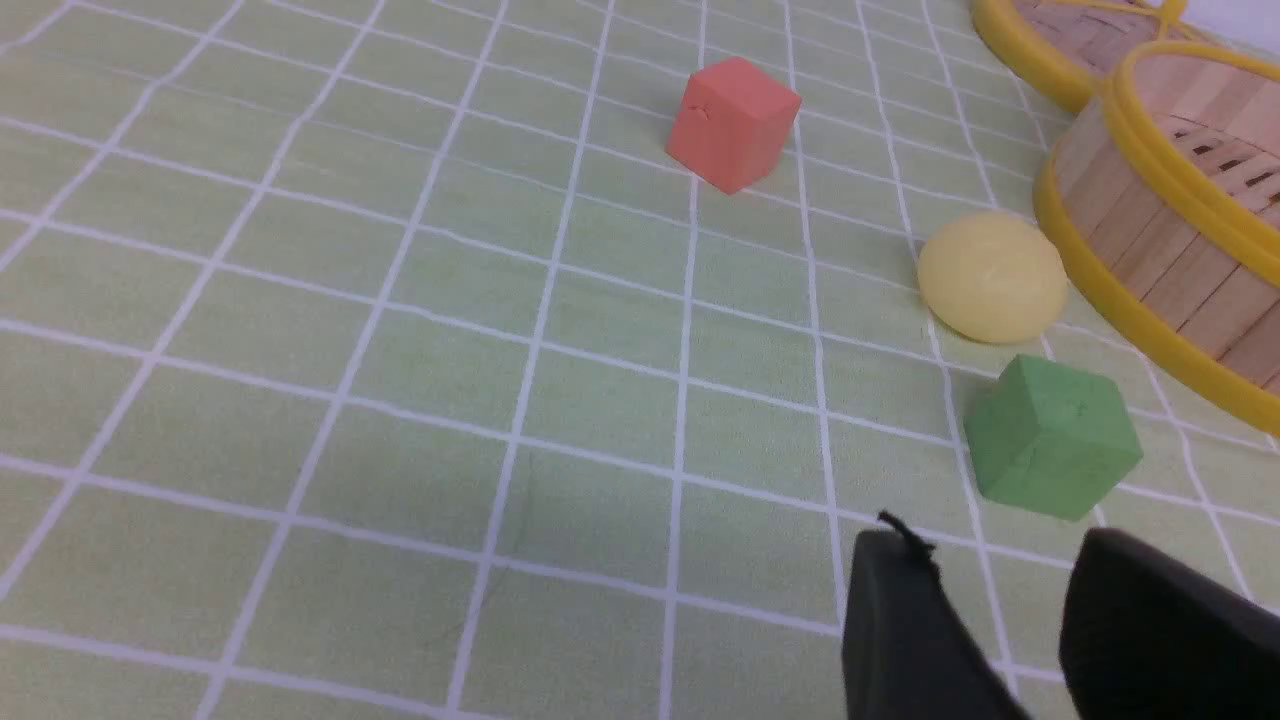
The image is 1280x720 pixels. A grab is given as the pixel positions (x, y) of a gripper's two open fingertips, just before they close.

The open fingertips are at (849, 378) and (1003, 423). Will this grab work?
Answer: No

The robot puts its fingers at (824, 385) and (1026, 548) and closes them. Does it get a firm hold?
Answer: No

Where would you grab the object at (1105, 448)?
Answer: [[934, 382], [1130, 543]]

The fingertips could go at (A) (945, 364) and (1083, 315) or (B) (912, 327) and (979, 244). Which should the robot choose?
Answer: B

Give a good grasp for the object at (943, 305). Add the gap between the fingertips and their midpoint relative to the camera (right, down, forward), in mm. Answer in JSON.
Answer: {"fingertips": [[898, 266], [1060, 335]], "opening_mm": 68, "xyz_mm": [130, -27, 352]}

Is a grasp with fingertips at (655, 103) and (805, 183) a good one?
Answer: Yes

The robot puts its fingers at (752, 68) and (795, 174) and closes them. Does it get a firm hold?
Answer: No

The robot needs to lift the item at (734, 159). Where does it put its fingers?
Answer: [[673, 109], [780, 181]]

